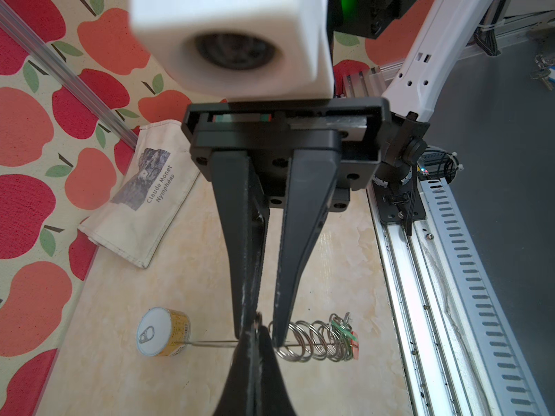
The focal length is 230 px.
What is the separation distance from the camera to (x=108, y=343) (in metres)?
0.47

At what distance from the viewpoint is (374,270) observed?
0.41 m

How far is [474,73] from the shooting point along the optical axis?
1.752ft

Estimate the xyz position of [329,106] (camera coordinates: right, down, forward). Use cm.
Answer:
(2.2, -4.3, 10.7)

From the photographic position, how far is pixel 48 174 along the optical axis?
0.55 meters

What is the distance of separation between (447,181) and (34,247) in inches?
35.26

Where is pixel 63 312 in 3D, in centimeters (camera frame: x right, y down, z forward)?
(-54.8, 25.0, 54.7)

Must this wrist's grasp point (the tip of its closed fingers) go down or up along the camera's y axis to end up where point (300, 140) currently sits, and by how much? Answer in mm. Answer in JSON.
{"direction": "up", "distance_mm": 76}

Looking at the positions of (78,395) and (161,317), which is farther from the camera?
(78,395)

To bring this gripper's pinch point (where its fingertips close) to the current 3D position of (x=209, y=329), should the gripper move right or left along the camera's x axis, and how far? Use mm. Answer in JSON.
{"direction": "left", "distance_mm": 121}

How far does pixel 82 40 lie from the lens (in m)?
0.54

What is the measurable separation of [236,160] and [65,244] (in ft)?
2.39

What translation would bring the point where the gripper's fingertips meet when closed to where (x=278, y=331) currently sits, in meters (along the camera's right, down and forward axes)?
(0.010, -0.002, 0.003)

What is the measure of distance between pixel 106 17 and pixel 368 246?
742 mm

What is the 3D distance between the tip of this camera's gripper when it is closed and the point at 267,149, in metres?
0.07

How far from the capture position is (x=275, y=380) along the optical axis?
67mm

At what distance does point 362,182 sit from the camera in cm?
13.4

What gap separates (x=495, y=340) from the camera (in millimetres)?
337

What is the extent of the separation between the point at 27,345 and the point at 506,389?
85.5 centimetres

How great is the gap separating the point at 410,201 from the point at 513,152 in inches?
7.41

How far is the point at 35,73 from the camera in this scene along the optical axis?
53.9 centimetres

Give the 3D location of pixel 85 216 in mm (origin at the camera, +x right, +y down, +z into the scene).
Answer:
(-563, 24, 627)

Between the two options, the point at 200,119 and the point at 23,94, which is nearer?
the point at 200,119

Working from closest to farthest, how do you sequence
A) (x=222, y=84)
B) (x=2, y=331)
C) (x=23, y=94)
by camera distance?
(x=222, y=84) < (x=2, y=331) < (x=23, y=94)

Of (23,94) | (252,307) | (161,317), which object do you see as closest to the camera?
(252,307)

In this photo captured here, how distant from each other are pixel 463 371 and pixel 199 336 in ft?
1.31

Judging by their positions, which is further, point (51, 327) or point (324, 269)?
point (51, 327)
